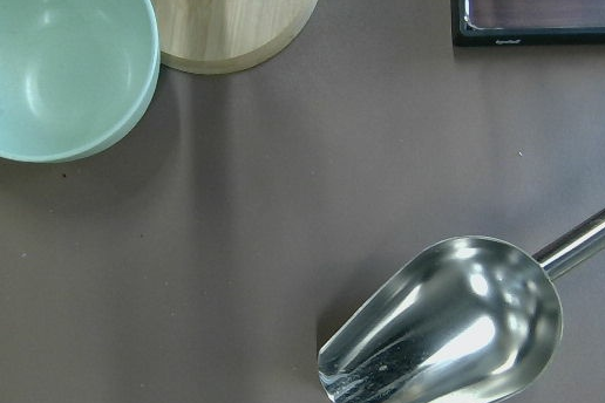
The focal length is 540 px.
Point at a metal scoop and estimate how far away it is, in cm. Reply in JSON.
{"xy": [447, 339], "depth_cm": 32.2}
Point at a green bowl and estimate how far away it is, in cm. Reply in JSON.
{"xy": [39, 61], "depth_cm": 35.1}
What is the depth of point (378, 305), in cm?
32.4
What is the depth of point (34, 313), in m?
0.354
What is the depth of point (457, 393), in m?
0.322
